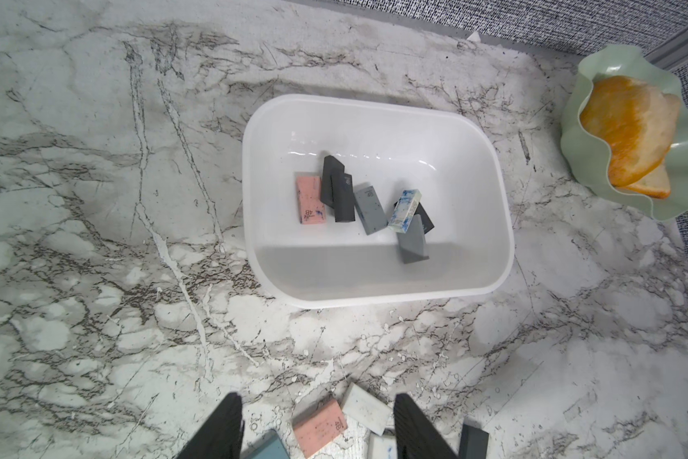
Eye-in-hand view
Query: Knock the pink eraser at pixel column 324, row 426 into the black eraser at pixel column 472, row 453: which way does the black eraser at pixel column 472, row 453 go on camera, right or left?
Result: right
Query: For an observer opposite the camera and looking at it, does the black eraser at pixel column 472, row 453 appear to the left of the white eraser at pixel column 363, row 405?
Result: yes
